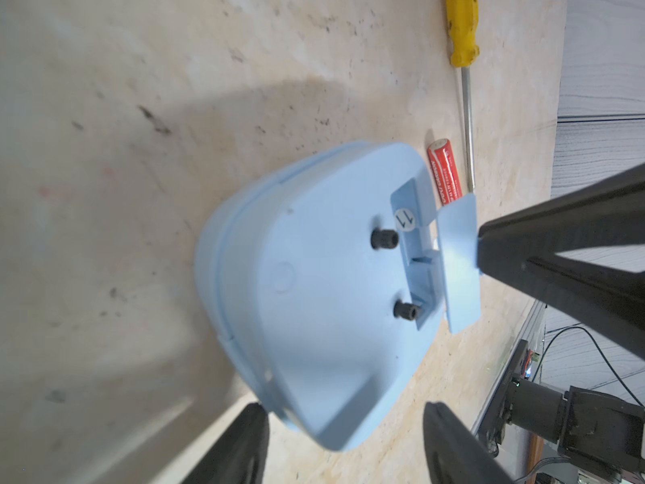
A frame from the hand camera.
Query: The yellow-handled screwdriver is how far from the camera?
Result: 6.4 in
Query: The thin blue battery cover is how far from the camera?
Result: 3.6 in
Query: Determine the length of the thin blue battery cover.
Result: 1.9 in
